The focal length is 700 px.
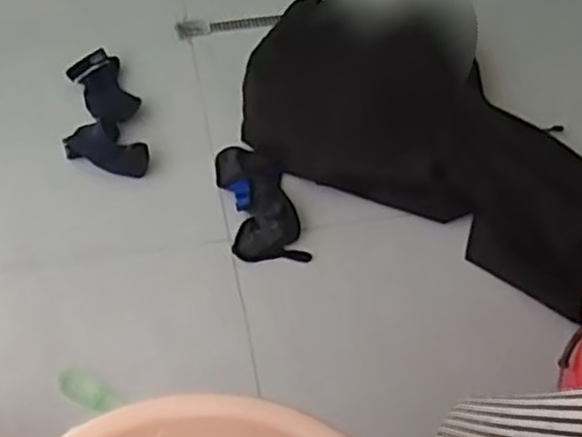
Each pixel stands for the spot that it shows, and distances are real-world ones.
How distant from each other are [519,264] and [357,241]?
0.710 feet

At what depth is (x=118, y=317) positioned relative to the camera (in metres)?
0.94

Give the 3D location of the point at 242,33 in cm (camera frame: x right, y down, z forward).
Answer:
(-8.6, -32.0, 124.2)

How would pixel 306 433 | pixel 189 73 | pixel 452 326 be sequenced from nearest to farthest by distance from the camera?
1. pixel 306 433
2. pixel 452 326
3. pixel 189 73

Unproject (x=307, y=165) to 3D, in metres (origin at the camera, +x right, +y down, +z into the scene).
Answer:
(0.024, -0.077, 1.046)

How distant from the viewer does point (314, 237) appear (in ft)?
3.26

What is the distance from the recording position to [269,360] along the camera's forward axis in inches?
34.96

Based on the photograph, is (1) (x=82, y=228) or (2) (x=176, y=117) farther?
(2) (x=176, y=117)

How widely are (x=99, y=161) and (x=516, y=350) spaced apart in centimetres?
64.4

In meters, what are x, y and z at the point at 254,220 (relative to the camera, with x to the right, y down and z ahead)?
(-0.051, 0.003, 0.981)

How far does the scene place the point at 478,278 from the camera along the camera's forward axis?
96.5cm

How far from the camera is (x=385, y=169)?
103.1cm

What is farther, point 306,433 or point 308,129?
point 308,129

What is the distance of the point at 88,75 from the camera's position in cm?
115.0

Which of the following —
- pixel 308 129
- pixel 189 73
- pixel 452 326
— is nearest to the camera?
pixel 452 326

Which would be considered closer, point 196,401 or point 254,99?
point 196,401

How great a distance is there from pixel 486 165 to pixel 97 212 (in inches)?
22.09

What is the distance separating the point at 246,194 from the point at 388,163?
212 millimetres

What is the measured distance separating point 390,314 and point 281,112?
337mm

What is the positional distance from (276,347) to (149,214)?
0.28 meters

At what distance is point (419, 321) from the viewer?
957 mm

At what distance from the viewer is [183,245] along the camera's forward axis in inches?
38.94

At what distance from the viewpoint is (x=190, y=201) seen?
102.3cm
